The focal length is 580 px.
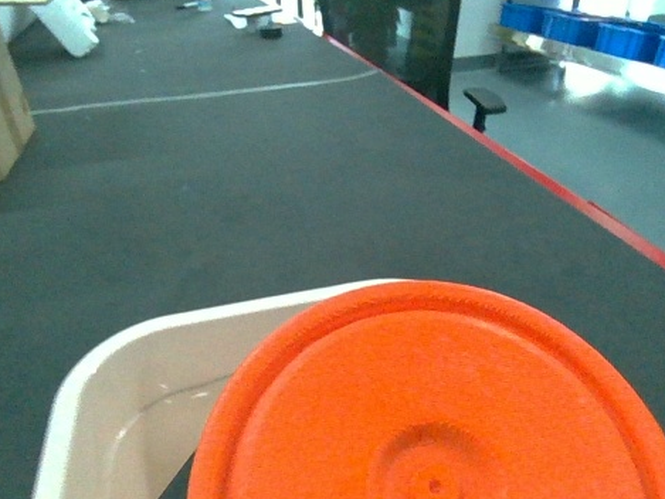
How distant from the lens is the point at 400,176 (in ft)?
2.89

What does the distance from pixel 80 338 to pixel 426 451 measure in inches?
22.21

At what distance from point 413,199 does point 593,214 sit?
0.784 feet

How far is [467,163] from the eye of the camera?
91.7 centimetres

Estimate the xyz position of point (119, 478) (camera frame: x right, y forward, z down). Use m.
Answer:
(-0.113, 0.298, 0.122)

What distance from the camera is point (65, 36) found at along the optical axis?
1570 mm

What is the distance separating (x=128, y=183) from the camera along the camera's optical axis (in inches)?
34.59

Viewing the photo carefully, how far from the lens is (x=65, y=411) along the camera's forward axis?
0.875 ft

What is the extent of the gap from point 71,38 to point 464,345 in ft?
5.82

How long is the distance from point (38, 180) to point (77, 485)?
75.9 cm

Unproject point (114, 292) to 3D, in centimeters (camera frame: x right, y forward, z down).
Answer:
(-24.0, 62.9, 4.8)

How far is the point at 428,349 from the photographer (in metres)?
0.07

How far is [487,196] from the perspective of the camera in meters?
0.82

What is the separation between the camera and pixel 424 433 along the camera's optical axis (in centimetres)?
6.5

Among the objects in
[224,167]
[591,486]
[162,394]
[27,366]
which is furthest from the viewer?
[224,167]

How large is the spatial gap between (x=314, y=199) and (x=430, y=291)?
2.497 ft

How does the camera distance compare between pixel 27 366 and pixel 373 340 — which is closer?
pixel 373 340

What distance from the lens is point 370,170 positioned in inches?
35.60

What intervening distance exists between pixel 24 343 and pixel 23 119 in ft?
2.09

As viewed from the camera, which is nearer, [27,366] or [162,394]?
[162,394]

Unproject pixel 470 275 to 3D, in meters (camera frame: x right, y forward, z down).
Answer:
(0.153, 0.638, 0.030)

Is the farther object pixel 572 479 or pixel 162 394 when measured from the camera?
pixel 162 394

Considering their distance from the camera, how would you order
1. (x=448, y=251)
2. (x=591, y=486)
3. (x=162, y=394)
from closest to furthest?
(x=591, y=486)
(x=162, y=394)
(x=448, y=251)
